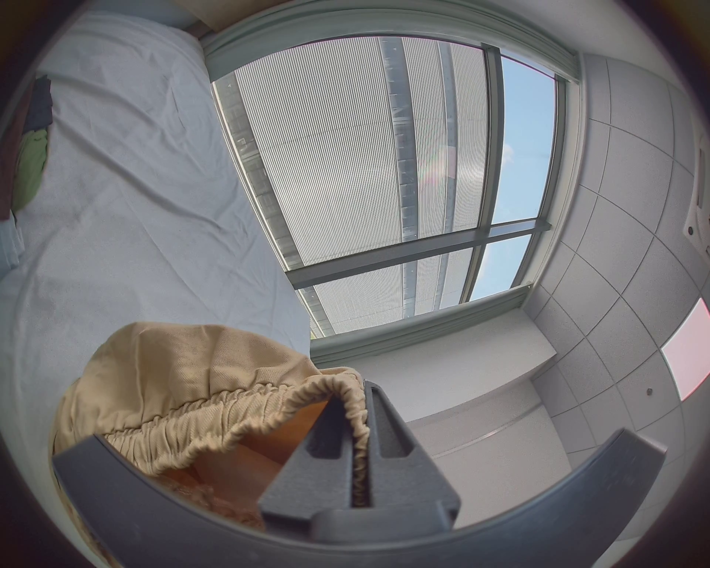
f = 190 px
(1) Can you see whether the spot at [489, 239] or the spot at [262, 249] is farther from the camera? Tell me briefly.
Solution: The farther one is the spot at [489, 239].
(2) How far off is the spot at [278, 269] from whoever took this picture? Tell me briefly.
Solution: Roughly 116.0 centimeters from the viewpoint.
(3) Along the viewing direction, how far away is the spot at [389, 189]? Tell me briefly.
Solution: The camera is 118.2 centimeters from the spot at [389, 189].
